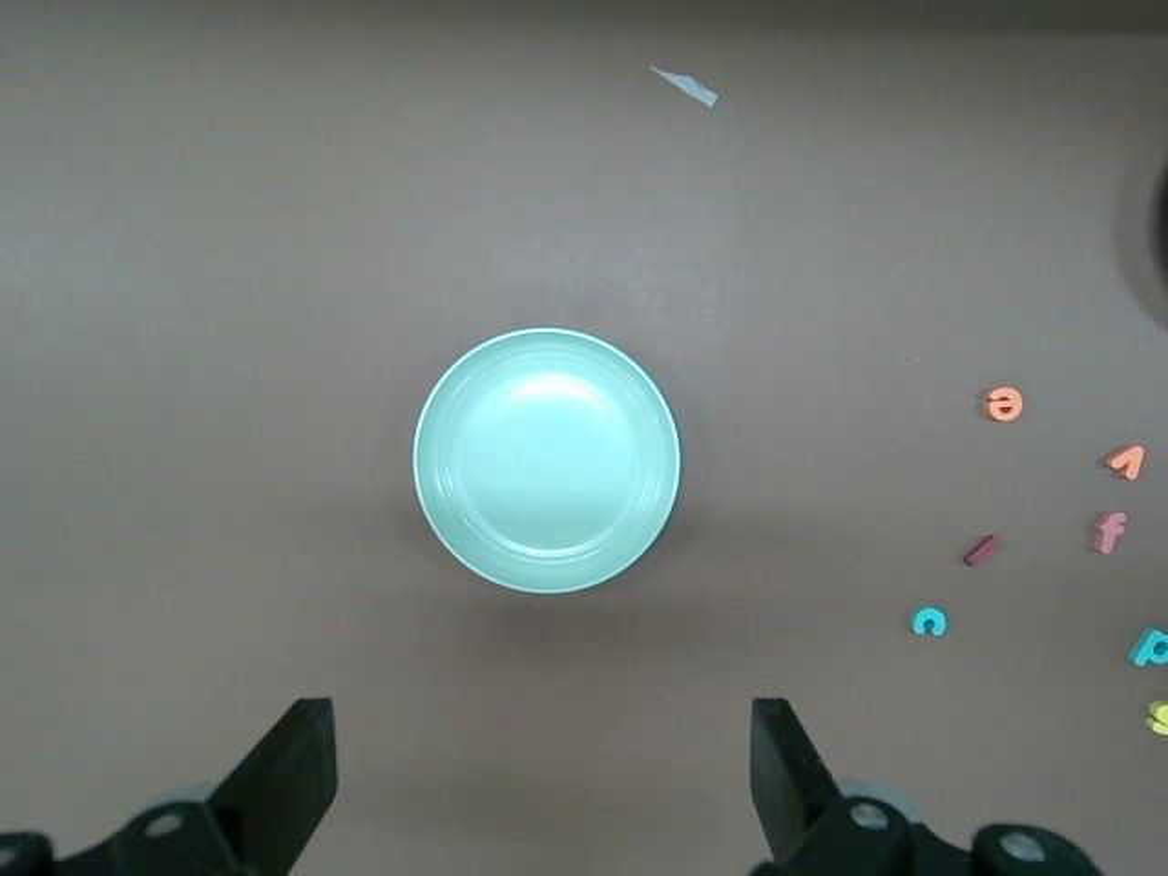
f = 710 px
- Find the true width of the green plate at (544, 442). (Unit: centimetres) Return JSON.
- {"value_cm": 19.6}
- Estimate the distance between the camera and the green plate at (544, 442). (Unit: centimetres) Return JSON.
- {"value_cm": 54.0}
